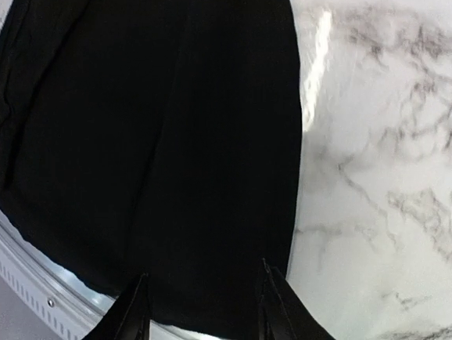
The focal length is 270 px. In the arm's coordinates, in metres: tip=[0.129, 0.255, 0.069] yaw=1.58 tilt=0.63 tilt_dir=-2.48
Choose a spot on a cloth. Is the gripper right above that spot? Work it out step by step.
Cloth: pixel (136, 143)
Where the gripper would land: (235, 246)
Offset right in the image ≈ -0.063 m
Offset up in the image ≈ 0.059 m
Image right, in the arm's axes = (cos(yaw), sin(yaw)) = (cos(1.58), sin(1.58)) = (-0.009, 1.000)
Image up, in the arm's axes = (-sin(yaw), cos(yaw)) = (-1.000, -0.009)
Move = offset right · image right + offset up · image up = -0.063 · (-0.009, 1.000) + 0.059 · (-1.000, -0.009) = (-0.058, -0.064) m
Goal = tip + move = (0.129, 0.255) + (-0.058, -0.064) = (0.071, 0.191) m
Distance to move = √((-0.058)² + (-0.064)²) = 0.086 m
Lined up (within 0.02 m)? 0.086 ≥ 0.02, so no
